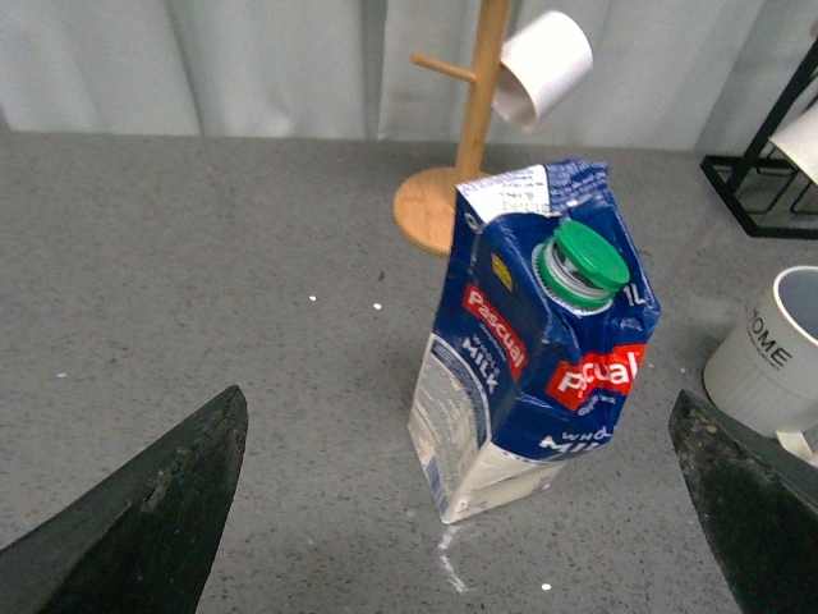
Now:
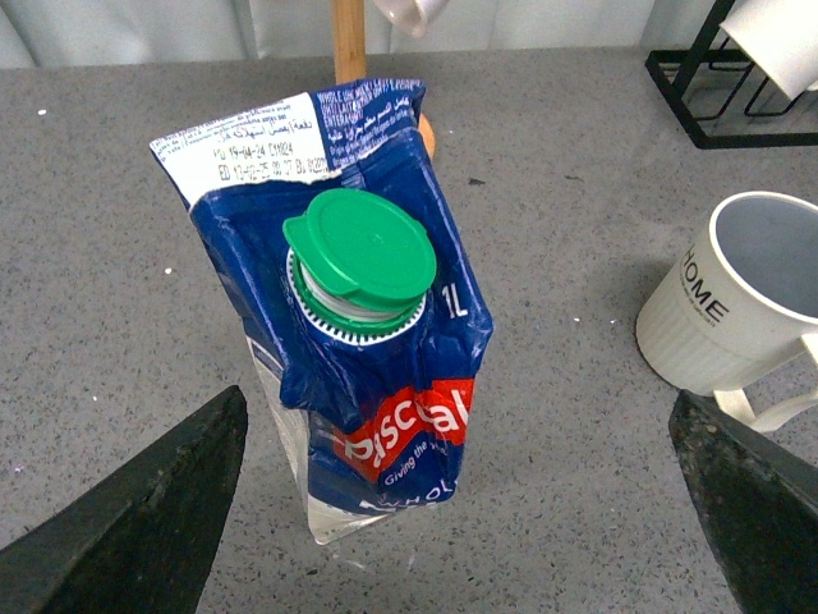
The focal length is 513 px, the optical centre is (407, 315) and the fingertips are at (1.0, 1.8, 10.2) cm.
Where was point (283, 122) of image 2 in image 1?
[530, 180]
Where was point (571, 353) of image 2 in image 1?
[649, 392]
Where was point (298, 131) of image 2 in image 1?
[537, 186]
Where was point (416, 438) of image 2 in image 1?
[593, 390]
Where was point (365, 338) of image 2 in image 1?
[582, 310]
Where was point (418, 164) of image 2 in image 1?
[613, 211]
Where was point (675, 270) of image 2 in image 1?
[741, 326]
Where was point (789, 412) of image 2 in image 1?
out of view
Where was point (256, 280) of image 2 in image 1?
[527, 266]
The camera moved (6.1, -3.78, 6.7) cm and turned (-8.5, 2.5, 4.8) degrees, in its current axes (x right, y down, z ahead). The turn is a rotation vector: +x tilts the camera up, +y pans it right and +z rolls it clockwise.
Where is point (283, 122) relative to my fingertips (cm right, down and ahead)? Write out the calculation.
In image 1: (530, 180)
Lens distortion: small
Without the rotation = (530, 180) rotated by (8.5, -2.5, -4.8) degrees = (497, 87)
Disparity in x = 497 − 283 = 214 px
Pixels from centre = 497 − 407 = 90 px
Depth = (focal length × move right − pixels from centre × move ahead) ÷ disparity = (513 × 6.1 − 90 × 6.7) ÷ 214 = (3129.3 − 603) ÷ 214 = 2526.3 ÷ 214 = 11.8 cm
Right of the camera = (x − centre x) × depth ÷ focal length = (283 − 407) × 11.8 ÷ 513 = -2.9 cm
Down from the camera = (y − centre y) × depth ÷ focal length = (122 − 315) × 11.8 ÷ 513 = -4.4 cm
Offset = (right, down, depth) − fingertips = (-2.9, -4.4, 11.8) − (1.0, 1.8, 10.2) = (-3.9, -6.2, 1.6) cm
Would the fingertips close on that exact spot? no
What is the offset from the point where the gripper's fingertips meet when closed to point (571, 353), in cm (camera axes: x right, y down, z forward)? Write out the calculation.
In image 1: (649, 392)
Lens distortion: small
Without the rotation = (649, 392) rotated by (8.5, -2.5, -4.8) degrees = (623, 296)
Disparity in y = 296 − 353 = -57 px
Pixels from centre = 296 − 315 = -19 px
Depth = (focal length × move down − pixels from centre × move ahead) ÷ disparity = (513 × (-3.78) − (-19) × 6.7) ÷ (-57) = (-1939.14 − (-127.3)) ÷ (-57) = -1811.84 ÷ (-57) = 31.8 cm
Right of the camera = (x − centre x) × depth ÷ focal length = (571 − 407) × 31.8 ÷ 513 = 10.2 cm
Down from the camera = (y − centre y) × depth ÷ focal length = (353 − 315) × 31.8 ÷ 513 = 2.4 cm
Offset = (right, down, depth) − fingertips = (10.2, 2.4, 31.8) − (1.0, 1.8, 10.2) = (9.2, 0.6, 21.6) cm
Would the fingertips close on that exact spot? no
